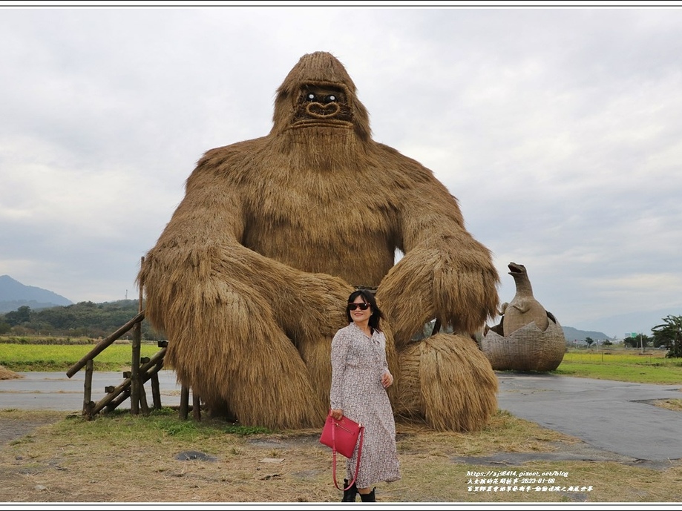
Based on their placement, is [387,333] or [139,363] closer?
[387,333]

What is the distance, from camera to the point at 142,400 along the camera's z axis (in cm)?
584

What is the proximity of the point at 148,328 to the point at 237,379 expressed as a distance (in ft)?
4.39

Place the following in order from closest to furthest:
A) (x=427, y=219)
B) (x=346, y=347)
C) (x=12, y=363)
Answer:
1. (x=346, y=347)
2. (x=427, y=219)
3. (x=12, y=363)

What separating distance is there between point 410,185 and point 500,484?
3505 millimetres

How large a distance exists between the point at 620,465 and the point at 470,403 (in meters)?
1.36

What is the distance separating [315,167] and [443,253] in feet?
4.79

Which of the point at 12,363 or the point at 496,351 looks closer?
the point at 12,363

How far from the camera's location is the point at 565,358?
14899 mm

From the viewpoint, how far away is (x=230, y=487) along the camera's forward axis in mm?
2992

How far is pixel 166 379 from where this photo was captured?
13.6 meters

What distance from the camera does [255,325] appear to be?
4.66 m

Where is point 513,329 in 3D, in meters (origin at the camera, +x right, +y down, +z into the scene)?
(3.37, 1.45, 11.74)

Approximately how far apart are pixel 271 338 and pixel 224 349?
0.38 meters

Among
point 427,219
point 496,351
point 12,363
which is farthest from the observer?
point 496,351

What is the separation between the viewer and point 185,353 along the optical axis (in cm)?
469

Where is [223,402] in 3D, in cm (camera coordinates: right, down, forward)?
(-101, 127, 521)

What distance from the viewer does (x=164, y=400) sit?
8.20 m

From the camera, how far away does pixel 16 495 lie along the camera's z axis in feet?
9.45

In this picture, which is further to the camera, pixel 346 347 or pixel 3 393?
pixel 3 393

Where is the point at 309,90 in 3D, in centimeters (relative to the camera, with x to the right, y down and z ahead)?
(-29, -157, 569)

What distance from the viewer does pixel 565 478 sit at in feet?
10.1

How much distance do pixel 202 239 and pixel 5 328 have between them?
2563 mm
